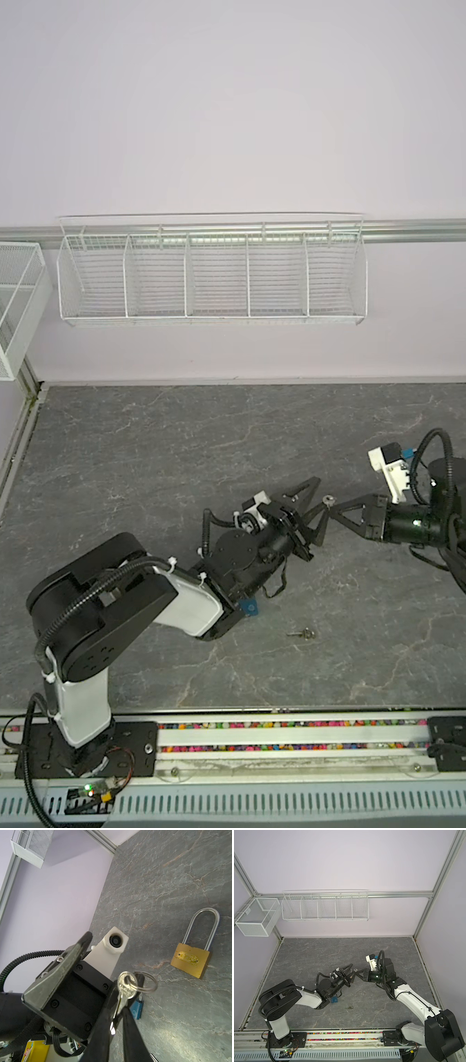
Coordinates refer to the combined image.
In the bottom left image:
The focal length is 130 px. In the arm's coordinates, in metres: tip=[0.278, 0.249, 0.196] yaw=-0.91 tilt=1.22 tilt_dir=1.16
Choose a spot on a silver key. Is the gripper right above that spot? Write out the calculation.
Silver key: at (126, 988)
Going straight down, the gripper lands at: (215, 1015)
Error right in the image ≈ 0.011 m (as if seen from straight overhead; perspective puts the point's pixel left of the landing spot)
Error up in the image ≈ 0.016 m
Image right, in the arm's axes = (cos(yaw), sin(yaw)) = (cos(-0.91), sin(-0.91)) = (0.614, -0.790)
Image up, in the arm's axes = (-sin(yaw), cos(yaw)) = (0.790, 0.614)
Move = error right · image right + error up · image up = 0.011 · (0.614, -0.790) + 0.016 · (0.790, 0.614) = (0.019, 0.001) m
Target = tip + move = (0.278, 0.249) + (0.019, 0.001) = (0.297, 0.250) m
Distance to move = √(0.019² + 0.001²) = 0.019 m
Lined up (within 0.02 m)? 0.019 < 0.02, so yes
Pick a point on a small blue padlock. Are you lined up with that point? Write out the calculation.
Small blue padlock: at (137, 1009)
Going straight down, the gripper lands at: (215, 1015)
Error right in the image ≈ -0.146 m
Error up in the image ≈ 0.015 m
Image right, in the arm's axes = (cos(yaw), sin(yaw)) = (cos(-0.91), sin(-0.91)) = (0.614, -0.790)
Image up, in the arm's axes = (-sin(yaw), cos(yaw)) = (0.790, 0.614)
Move = error right · image right + error up · image up = -0.146 · (0.614, -0.790) + 0.015 · (0.790, 0.614) = (-0.078, 0.125) m
Target = tip + move = (0.278, 0.249) + (-0.078, 0.125) = (0.200, 0.374) m
Distance to move = √((-0.078)² + 0.125²) = 0.147 m
Lined up (within 0.02 m)? 0.147 ≥ 0.02, so no
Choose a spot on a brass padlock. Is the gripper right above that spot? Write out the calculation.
Brass padlock: at (190, 961)
Going straight down, the gripper lands at: (215, 1015)
Error right in the image ≈ -0.006 m
Error up in the image ≈ 0.078 m
Image right, in the arm's axes = (cos(yaw), sin(yaw)) = (cos(-0.91), sin(-0.91)) = (0.614, -0.790)
Image up, in the arm's axes = (-sin(yaw), cos(yaw)) = (0.790, 0.614)
Move = error right · image right + error up · image up = -0.006 · (0.614, -0.790) + 0.078 · (0.790, 0.614) = (0.058, 0.053) m
Target = tip + move = (0.278, 0.249) + (0.058, 0.053) = (0.336, 0.302) m
Distance to move = √(0.058² + 0.053²) = 0.079 m
Lined up (within 0.02 m)? 0.079 ≥ 0.02, so no
